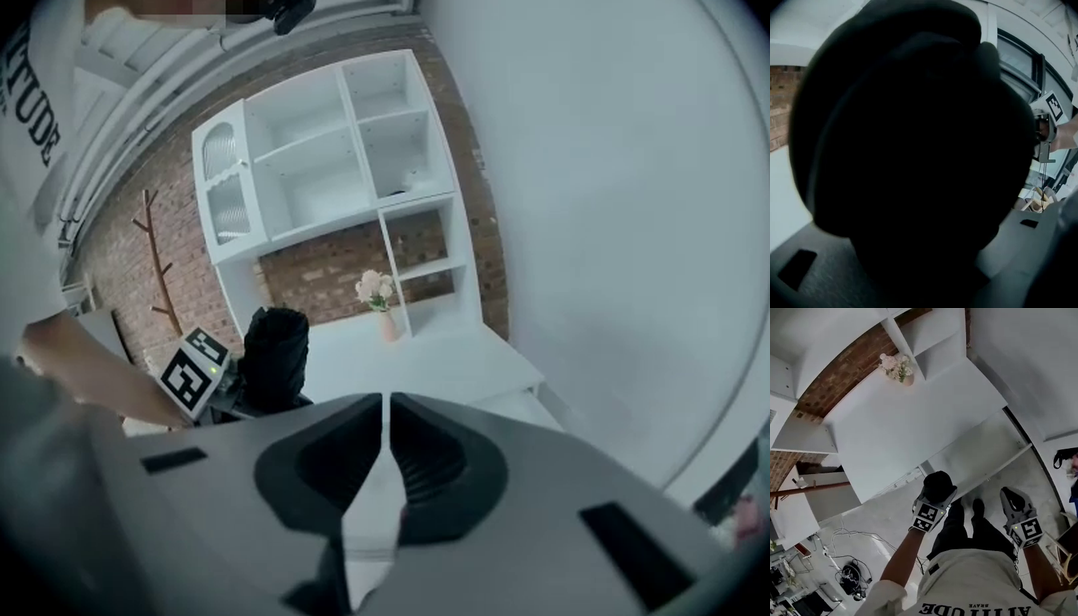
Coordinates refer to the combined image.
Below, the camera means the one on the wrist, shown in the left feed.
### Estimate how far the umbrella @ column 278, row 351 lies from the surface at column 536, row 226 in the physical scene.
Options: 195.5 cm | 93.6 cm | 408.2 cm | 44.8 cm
93.6 cm

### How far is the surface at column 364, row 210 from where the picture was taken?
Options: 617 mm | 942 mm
617 mm

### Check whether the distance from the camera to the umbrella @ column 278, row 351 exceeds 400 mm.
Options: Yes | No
No

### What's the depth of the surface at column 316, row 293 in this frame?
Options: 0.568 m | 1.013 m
1.013 m

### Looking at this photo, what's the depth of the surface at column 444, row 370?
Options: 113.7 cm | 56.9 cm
56.9 cm

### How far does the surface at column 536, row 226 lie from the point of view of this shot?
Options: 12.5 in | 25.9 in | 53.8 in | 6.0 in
25.9 in

